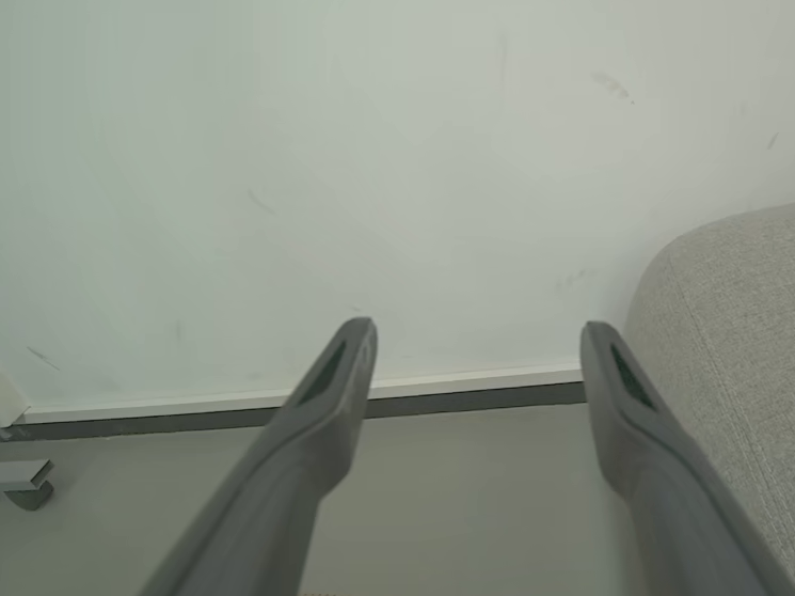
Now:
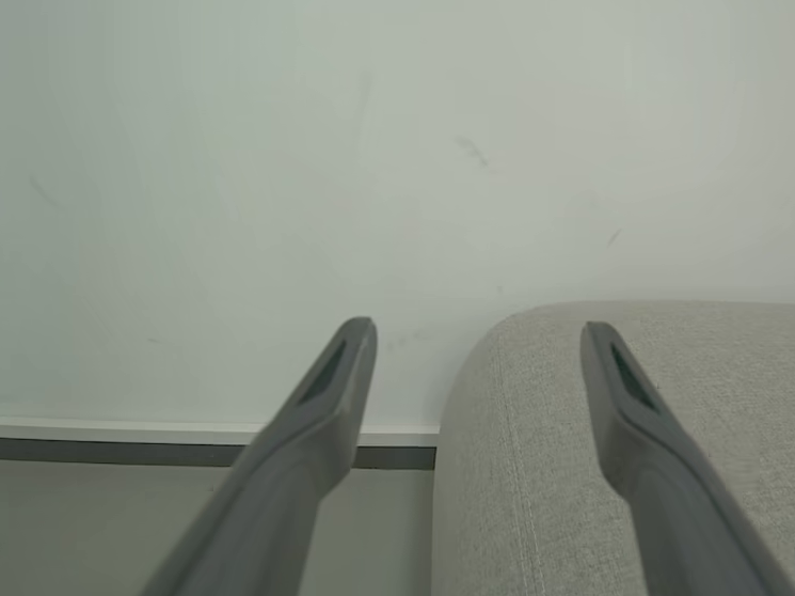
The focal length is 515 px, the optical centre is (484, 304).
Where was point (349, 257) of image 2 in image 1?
[511, 214]
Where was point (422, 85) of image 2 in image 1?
[555, 36]
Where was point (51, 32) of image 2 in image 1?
[243, 72]
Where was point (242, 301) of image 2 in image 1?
[426, 270]
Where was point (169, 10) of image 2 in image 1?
[329, 28]
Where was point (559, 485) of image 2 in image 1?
[762, 373]
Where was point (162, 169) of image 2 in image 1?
[346, 168]
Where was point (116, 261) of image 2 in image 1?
[322, 253]
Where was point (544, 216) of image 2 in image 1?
[694, 135]
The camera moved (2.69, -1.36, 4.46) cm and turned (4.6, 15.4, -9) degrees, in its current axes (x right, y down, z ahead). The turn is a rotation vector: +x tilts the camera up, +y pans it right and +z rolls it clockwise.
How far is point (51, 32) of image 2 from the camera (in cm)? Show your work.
Match in image 1: (243, 72)
Lens distortion: too large to triangulate
Estimated depth ~ 43.1 cm
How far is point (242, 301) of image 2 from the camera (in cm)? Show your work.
Match in image 1: (426, 270)
Lens distortion: small
With the camera's turn undone = (426, 270) rotated by (-4.6, -15.4, 9) degrees = (282, 290)
Shift in x = 282 - 242 = 40 px
Pixels from centre = 282 - 484 = -202 px
Depth = (focal length * move right - pixels from centre * move ahead) / shift = (515 * 2.69 - (-202) * 4.46) / 40 = (1385.35 - (-900.92)) / 40 = 2286.27 / 40 = 57.2 cm
